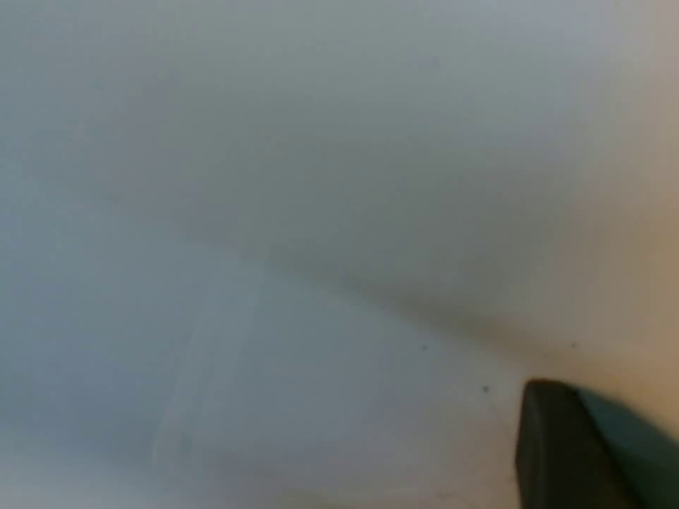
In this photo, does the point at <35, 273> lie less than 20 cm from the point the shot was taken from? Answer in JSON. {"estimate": true}
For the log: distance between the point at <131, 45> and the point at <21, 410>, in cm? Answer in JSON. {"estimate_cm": 8.5}
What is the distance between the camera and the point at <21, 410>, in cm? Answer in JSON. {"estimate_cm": 15.1}
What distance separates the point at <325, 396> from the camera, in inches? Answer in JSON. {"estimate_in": 5.4}
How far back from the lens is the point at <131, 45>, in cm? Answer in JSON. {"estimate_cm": 14.3}
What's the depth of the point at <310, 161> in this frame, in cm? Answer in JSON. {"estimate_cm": 13.6}
